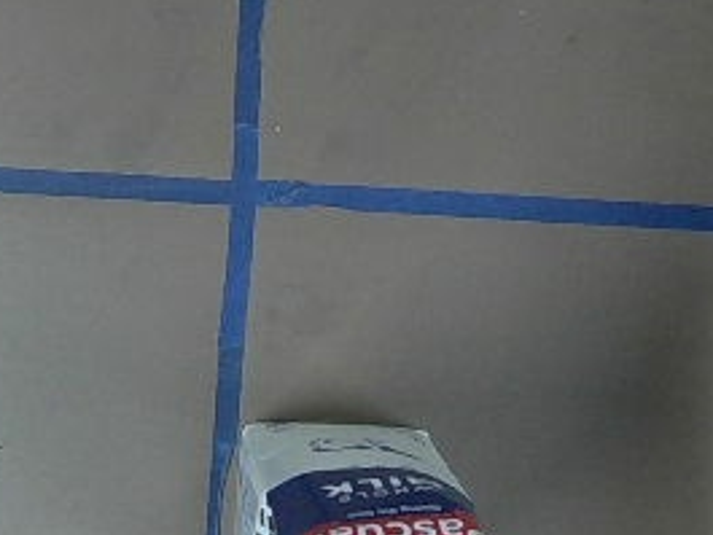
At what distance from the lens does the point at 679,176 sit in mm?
512

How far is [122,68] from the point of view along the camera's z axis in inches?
19.01

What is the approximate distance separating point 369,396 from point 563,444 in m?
0.081

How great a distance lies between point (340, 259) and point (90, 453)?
12.8 cm

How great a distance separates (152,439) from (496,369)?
141mm

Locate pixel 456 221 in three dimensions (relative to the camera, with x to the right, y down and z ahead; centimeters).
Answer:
(3.9, -1.8, 50.4)

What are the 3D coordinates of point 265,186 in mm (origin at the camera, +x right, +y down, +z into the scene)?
(-36, -32, 494)

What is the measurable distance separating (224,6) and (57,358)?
15.4 cm

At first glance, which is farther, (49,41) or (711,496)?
(711,496)

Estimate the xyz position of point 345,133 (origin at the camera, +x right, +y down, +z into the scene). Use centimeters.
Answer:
(-0.5, -5.3, 49.6)

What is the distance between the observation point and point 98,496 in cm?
50.0

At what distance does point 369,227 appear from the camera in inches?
19.72

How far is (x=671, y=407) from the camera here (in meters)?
0.523

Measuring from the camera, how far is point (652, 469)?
52.5 centimetres

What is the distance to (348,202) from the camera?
49.9 centimetres

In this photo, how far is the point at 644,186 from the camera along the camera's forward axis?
511 millimetres

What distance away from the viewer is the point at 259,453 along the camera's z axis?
18.26 inches

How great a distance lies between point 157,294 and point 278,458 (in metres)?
0.095

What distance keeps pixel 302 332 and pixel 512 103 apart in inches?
4.75

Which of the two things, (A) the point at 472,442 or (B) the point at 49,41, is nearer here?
(B) the point at 49,41
